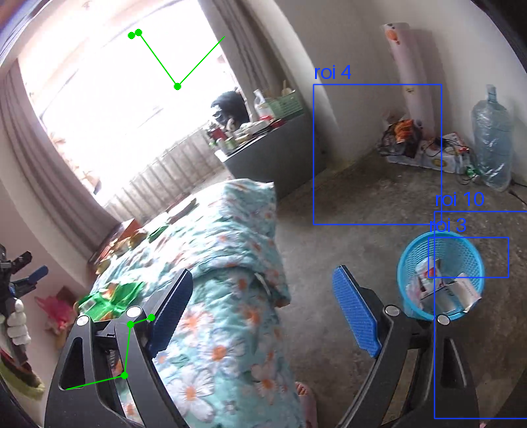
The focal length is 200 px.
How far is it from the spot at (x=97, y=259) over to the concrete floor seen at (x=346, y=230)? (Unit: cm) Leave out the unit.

153.7

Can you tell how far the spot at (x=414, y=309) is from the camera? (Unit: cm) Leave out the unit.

30.9

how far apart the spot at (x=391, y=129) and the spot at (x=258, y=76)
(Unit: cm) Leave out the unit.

91.5

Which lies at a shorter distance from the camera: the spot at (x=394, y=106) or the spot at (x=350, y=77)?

spot at (x=350, y=77)

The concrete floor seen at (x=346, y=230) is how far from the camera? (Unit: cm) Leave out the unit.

85.0

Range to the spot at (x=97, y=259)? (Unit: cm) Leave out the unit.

103.5

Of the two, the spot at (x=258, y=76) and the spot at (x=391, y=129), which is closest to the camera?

spot at (x=391, y=129)

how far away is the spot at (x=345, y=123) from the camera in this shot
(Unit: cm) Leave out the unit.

105.7

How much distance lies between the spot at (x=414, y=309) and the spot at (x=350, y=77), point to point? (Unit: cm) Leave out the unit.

121.6

